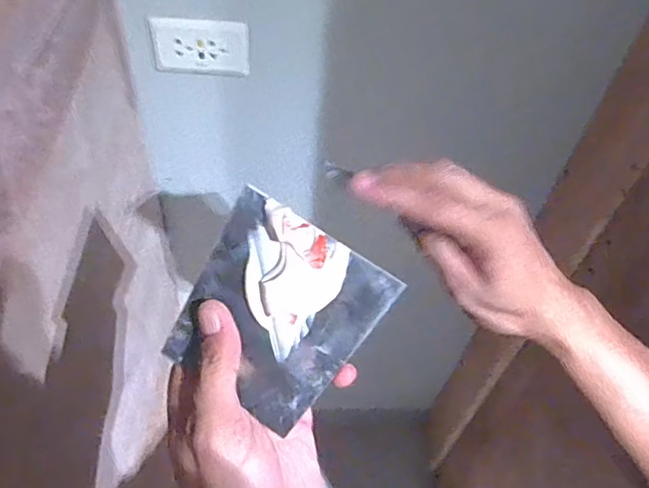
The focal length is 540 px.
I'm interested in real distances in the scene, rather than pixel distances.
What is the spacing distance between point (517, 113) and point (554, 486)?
1.979ft

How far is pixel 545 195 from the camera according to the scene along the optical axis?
0.893 meters

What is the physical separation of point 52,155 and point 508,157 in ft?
2.284

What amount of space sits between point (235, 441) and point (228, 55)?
0.552 metres

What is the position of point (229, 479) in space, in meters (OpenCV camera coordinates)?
(-0.044, 0.108, 0.251)

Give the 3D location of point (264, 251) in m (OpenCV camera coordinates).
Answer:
(-0.031, 0.004, 0.286)

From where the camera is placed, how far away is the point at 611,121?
73.8 cm

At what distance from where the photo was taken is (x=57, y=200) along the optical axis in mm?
492

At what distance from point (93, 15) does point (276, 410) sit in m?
0.477

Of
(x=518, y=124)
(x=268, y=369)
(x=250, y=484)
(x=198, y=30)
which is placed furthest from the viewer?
(x=518, y=124)

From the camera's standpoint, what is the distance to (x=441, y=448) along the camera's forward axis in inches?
57.38

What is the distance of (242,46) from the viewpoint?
26.92 inches

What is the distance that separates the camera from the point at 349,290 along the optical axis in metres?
0.281

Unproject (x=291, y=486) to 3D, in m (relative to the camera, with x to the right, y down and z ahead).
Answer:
(-0.017, 0.126, 0.282)

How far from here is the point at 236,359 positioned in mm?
274

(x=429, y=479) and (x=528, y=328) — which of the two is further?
(x=429, y=479)

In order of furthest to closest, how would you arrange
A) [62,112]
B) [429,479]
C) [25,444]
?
[429,479], [62,112], [25,444]

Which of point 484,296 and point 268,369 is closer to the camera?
point 268,369

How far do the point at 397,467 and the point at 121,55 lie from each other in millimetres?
1275

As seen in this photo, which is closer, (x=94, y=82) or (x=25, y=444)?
(x=25, y=444)

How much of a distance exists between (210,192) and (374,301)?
0.642 metres

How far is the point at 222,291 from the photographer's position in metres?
0.284

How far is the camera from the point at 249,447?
0.258 m
